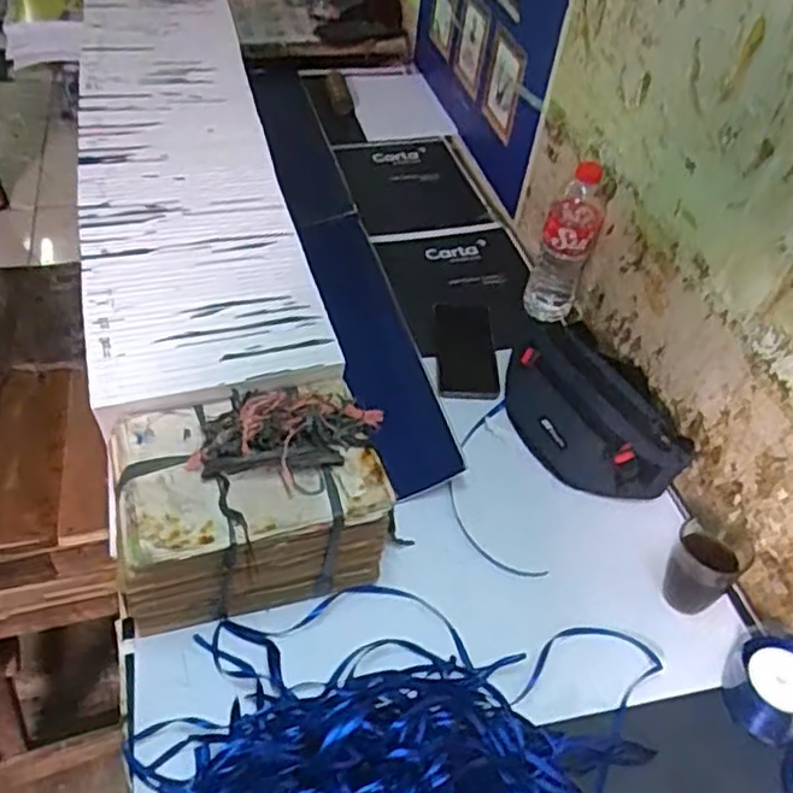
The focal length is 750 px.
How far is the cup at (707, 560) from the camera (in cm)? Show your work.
Endpoints: (719, 538), (681, 613)
Physical size: about 8.2 cm
Apparent size = sqrt((719 - 681)^2 + (613 - 538)^2) = 84 px
Depth = focal length * physical size / apparent size = 750 * 8.2 / 84 = 73.2 cm
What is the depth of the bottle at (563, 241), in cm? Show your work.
Endpoints: (594, 160), (540, 322)
Physical size: about 23.2 cm
Apparent size = sqrt((594 - 540)^2 + (322 - 160)^2) = 171 px
Depth = focal length * physical size / apparent size = 750 * 23.2 / 171 = 101.8 cm
